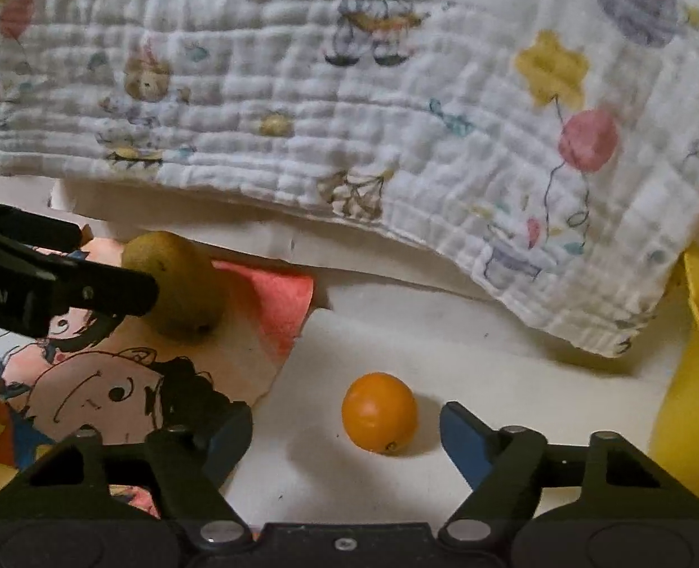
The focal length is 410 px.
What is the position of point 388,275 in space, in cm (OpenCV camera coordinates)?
(2.2, -0.5, 23.5)

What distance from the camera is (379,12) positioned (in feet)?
0.489

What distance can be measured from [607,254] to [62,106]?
287 mm

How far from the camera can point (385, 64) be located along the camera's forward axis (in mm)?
160

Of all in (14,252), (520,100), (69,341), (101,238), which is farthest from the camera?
(101,238)

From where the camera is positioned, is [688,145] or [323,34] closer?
[688,145]

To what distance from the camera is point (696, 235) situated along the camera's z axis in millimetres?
138

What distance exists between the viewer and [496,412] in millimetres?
198

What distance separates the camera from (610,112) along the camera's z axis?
12.9 centimetres

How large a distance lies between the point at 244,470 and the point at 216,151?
0.508 feet

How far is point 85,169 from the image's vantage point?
0.657ft

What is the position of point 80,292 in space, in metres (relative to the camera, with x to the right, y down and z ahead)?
(-0.099, 0.002, 0.132)

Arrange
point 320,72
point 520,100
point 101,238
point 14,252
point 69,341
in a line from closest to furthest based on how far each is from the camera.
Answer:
1. point 14,252
2. point 520,100
3. point 320,72
4. point 69,341
5. point 101,238

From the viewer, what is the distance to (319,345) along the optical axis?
233 millimetres

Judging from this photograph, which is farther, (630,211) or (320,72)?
(320,72)

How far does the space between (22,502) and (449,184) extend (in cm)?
17.7

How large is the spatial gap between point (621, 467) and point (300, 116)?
18.1 cm

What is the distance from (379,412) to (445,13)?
0.165 meters

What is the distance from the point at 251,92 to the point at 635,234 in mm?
184

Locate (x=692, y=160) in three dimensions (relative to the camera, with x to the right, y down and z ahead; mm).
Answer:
(136, -52, 121)

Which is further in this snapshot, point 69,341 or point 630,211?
point 69,341

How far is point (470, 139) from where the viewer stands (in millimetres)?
160

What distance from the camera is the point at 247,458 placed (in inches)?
6.69
